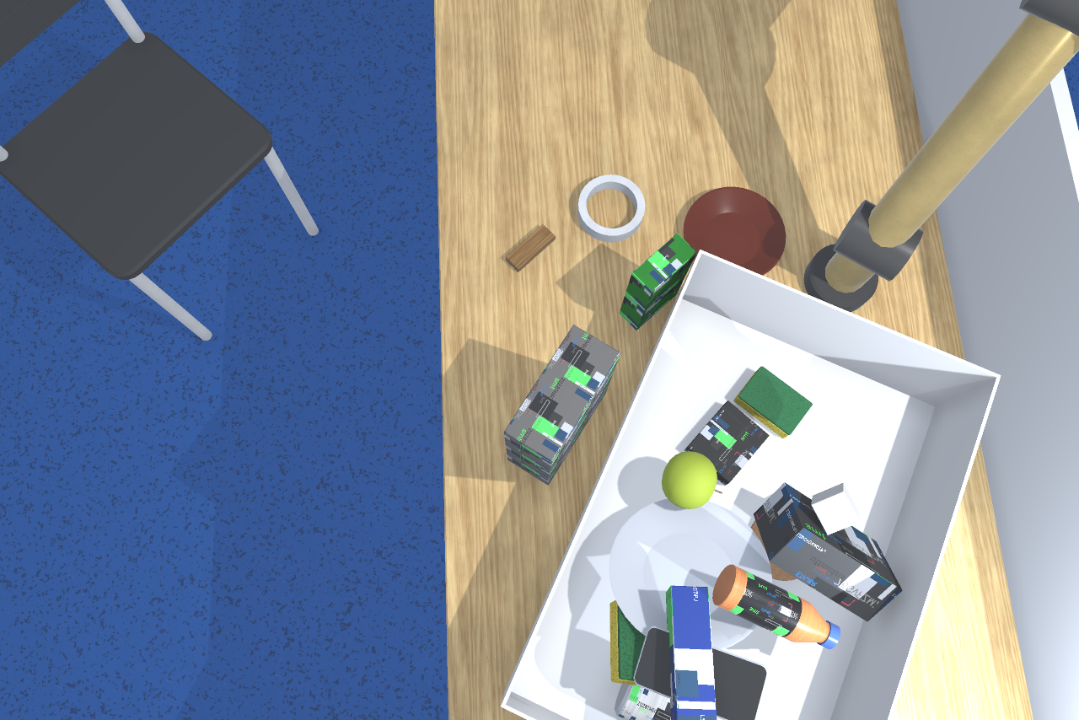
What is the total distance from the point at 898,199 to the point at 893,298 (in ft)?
0.911

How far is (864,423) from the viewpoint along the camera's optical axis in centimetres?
121.9

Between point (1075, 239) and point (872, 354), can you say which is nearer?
point (1075, 239)

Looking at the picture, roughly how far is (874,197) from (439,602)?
4.273 feet

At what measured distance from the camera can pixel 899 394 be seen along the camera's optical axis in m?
1.231

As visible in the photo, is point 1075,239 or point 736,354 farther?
point 736,354

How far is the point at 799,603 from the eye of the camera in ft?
3.320

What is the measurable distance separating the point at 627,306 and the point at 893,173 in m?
0.487

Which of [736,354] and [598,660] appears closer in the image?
[598,660]

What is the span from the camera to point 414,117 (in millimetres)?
2357

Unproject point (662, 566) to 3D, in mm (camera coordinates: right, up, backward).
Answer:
(157, -263, -1097)

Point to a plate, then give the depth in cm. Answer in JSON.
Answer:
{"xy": [737, 228], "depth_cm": 129.6}

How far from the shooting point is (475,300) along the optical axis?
4.146 feet

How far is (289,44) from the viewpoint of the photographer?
95.06 inches

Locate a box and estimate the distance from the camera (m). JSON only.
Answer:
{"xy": [560, 404], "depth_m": 1.011}

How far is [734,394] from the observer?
1228 millimetres

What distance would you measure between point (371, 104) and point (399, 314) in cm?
61.5

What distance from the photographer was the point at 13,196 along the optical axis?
2.277m

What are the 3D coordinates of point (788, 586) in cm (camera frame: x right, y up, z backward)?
(33.3, -30.3, -115.7)
